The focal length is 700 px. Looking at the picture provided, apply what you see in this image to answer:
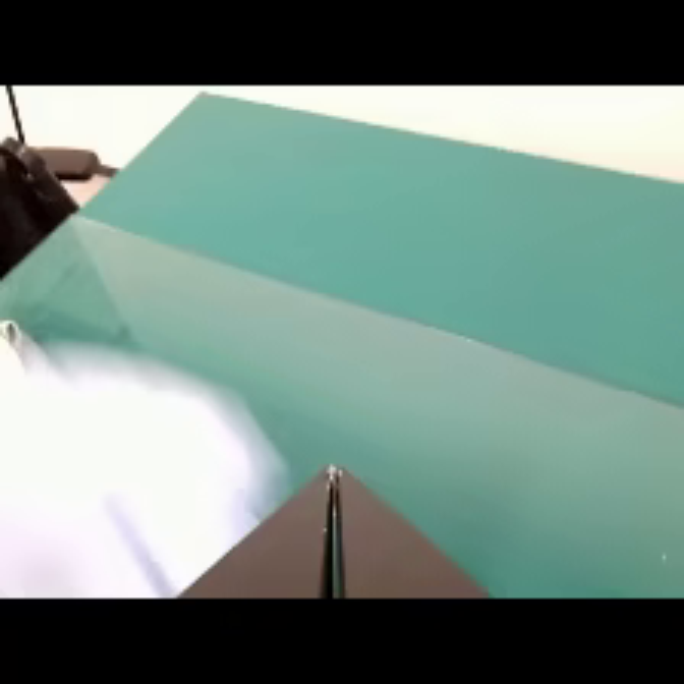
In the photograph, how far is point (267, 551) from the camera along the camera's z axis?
120 mm

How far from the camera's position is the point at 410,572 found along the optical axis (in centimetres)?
11.3

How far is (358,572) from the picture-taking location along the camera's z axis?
0.12 m
